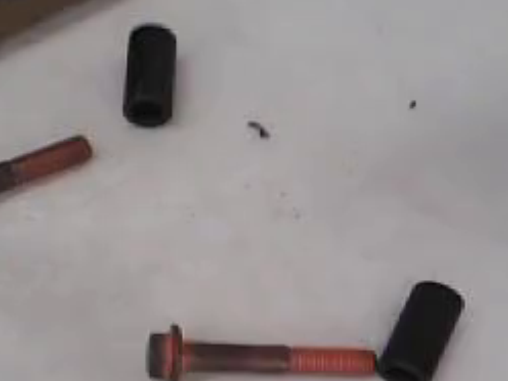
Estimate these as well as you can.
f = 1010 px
To fit around the separate sleeve, the fingers should spread 1.8 centimeters.
Judging from the image, the separate sleeve is about 3.8 centimeters long.
From the viewpoint of this photo, the separate sleeve is 35.0 centimeters away.
The straight-line distance between the separate sleeve at column 148, row 76 and the loose bolt at column 267, row 357 is 10.9 centimeters.
